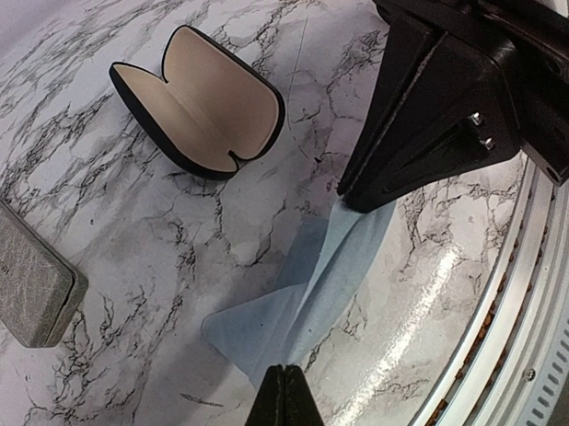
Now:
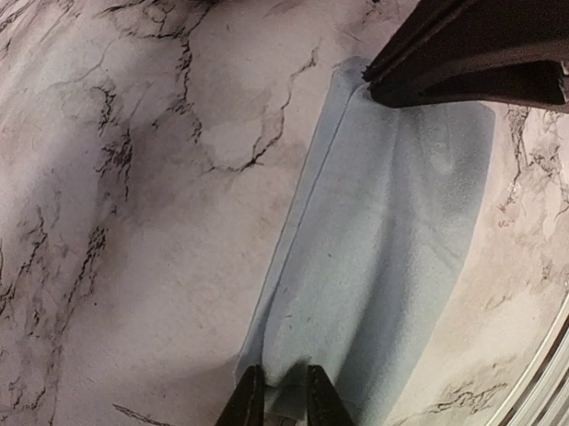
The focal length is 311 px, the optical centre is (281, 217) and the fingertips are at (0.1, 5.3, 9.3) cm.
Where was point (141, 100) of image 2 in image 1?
[198, 231]
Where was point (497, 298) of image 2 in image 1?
[405, 323]
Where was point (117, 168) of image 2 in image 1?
[188, 266]
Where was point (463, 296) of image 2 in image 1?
[379, 322]
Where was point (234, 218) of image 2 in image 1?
[248, 289]
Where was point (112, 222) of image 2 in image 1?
[186, 292]
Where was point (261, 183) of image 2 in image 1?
[260, 272]
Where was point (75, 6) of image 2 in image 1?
[149, 169]
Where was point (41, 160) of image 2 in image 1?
[141, 260]
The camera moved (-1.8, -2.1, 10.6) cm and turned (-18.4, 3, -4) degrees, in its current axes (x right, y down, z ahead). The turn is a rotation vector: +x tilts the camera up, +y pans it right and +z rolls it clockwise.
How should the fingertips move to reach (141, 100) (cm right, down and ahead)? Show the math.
In image 1: (198, 231)
Lens distortion: too large to triangulate
Depth ≈ 9.9 cm
Right of the camera ≈ -5.1 cm
Down from the camera ≈ -4.2 cm
From the fingertips = (right, down, depth) - fingertips = (-5.1, -4.2, 9.9) - (0.1, 5.3, 9.3) = (-5.2, -9.5, 0.6) cm
Between the fingers? no
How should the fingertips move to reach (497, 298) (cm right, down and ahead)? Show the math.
In image 1: (405, 323)
Lens distortion: too large to triangulate
Depth ≈ 10.3 cm
Right of the camera ≈ 8.8 cm
Down from the camera ≈ 3.3 cm
From the fingertips = (right, down, depth) - fingertips = (8.8, 3.3, 10.3) - (0.1, 5.3, 9.3) = (8.7, -2.0, 1.0) cm
Between the fingers? no
